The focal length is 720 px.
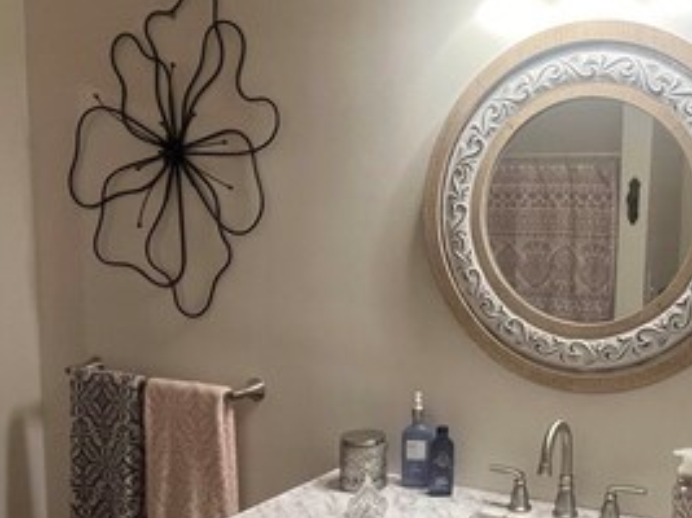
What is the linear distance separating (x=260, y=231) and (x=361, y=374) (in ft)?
1.49

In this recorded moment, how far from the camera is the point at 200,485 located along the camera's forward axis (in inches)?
77.3

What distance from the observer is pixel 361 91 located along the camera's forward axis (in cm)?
174

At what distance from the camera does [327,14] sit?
1798 mm

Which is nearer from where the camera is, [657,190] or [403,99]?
[657,190]

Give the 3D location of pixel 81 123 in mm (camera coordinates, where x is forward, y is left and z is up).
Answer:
(2362, 704, 373)

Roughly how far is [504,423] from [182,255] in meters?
1.03

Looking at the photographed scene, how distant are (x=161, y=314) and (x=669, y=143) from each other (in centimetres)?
146

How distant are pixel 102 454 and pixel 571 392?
53.8 inches

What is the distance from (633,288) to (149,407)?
4.38ft

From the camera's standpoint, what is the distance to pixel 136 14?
7.23ft

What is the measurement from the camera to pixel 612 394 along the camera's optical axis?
1.37m

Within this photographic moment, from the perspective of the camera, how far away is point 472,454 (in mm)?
1568

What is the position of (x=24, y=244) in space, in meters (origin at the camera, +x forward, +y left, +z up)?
(2.48, 0.91, 0.03)

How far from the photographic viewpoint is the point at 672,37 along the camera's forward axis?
50.5 inches

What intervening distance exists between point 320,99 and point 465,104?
41cm

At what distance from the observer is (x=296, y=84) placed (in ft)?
6.11

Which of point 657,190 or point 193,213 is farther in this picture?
point 193,213

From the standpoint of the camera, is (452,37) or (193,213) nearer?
(452,37)

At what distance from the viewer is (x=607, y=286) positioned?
4.46 ft

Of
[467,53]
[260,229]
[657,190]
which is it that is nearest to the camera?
[657,190]

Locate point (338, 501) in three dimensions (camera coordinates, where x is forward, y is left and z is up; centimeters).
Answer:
(155, 1, -52)

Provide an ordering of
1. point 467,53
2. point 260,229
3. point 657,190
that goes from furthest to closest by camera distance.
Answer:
point 260,229 → point 467,53 → point 657,190
